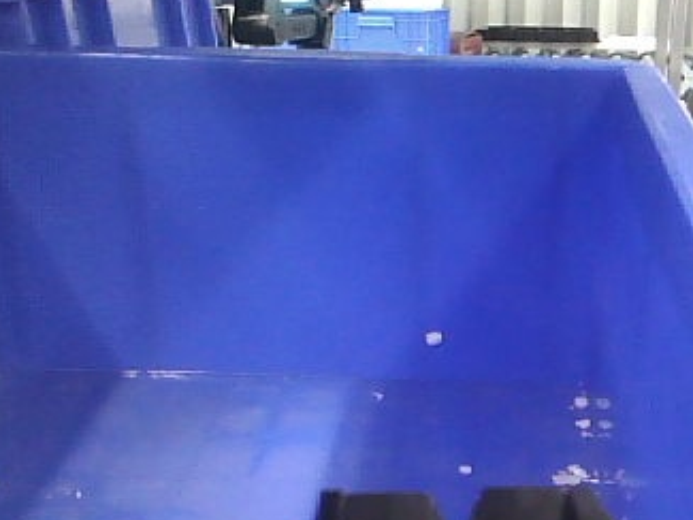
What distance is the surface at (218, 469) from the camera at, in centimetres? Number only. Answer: 47.8
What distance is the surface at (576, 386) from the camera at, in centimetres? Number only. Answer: 52.5
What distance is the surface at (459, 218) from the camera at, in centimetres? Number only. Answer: 50.8
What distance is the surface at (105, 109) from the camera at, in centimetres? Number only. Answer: 51.2
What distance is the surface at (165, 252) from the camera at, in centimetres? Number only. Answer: 53.4
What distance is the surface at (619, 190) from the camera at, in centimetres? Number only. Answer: 45.1
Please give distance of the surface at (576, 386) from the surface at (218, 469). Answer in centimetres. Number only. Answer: 18.1
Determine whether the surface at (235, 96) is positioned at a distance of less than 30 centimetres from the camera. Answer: no
